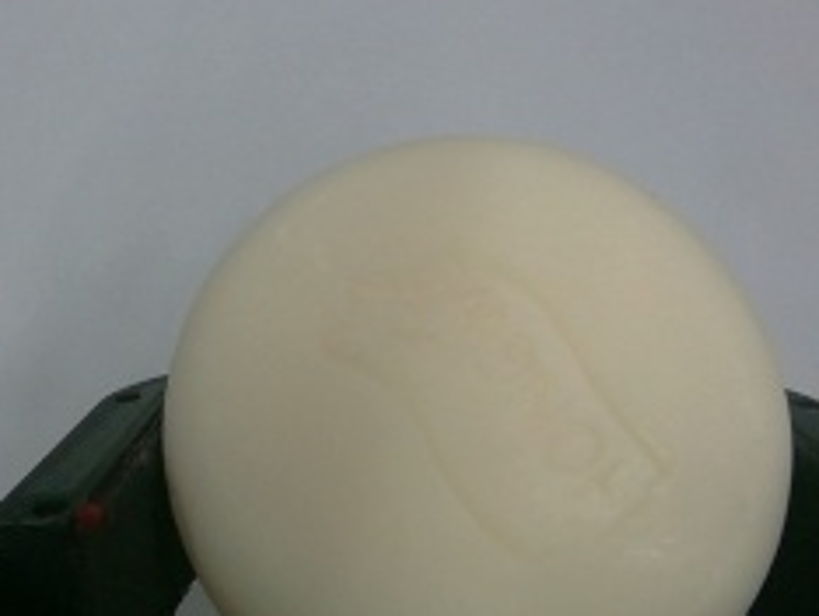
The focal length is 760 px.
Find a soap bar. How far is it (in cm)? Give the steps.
Location: (481, 435)
Endpoints: (166, 446), (789, 446)
Size in pixels = 789 - 166 = 623 px
Physical size ≈ 5.9 cm
Distance = focal length * physical size / size in pixels = 760 * 5.9 / 623 = 7.2 cm
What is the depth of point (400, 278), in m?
0.073
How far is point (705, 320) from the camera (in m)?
0.073
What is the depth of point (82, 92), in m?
0.170
